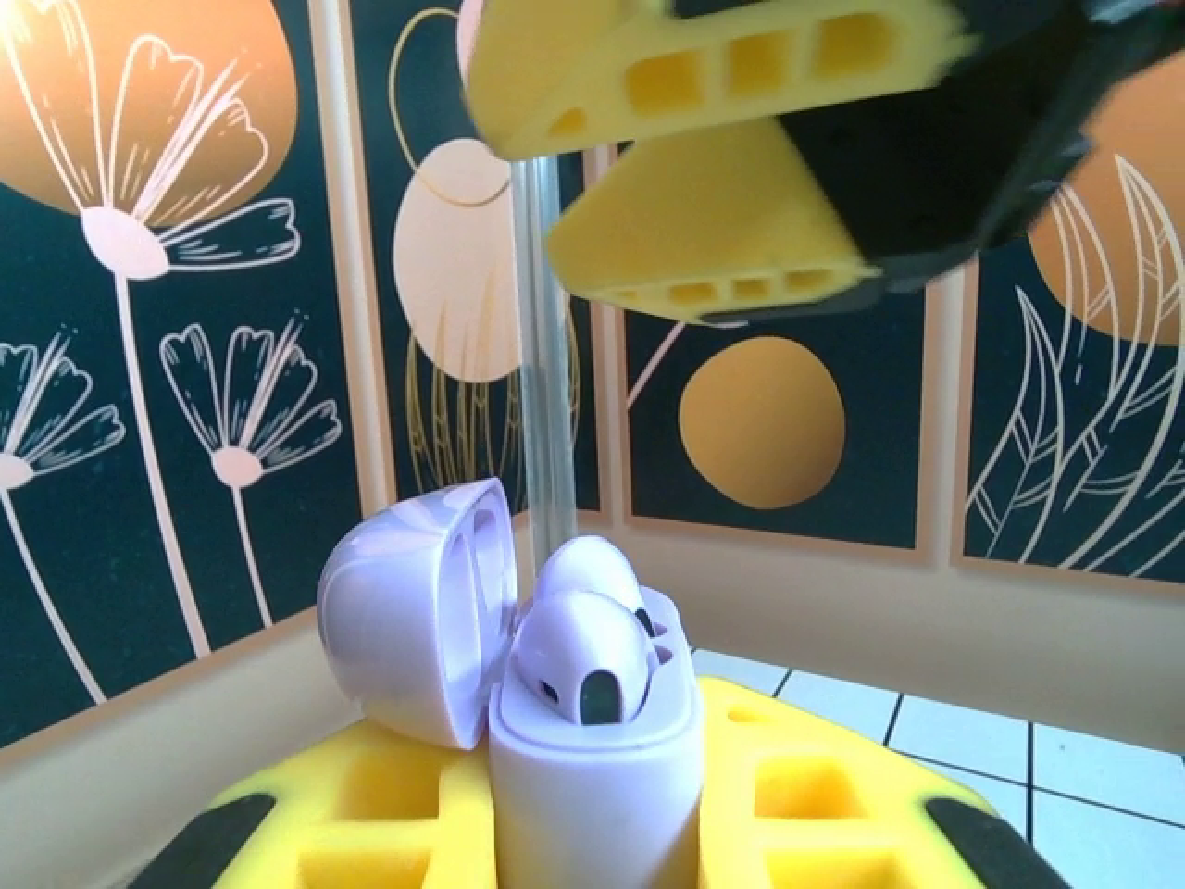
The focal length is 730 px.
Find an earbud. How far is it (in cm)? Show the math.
Pixel: (582, 652)
Endpoints: (528, 612), (644, 699)
Apparent size = √((644 - 528)² + (699 - 612)²) = 145 px
Real size ≈ 1.3 cm
Distance from the camera = focal length × real size / apparent size = 730 × 1.3 / 145 = 6.5 cm
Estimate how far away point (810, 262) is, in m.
0.145
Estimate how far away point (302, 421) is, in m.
0.604
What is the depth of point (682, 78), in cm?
9.6
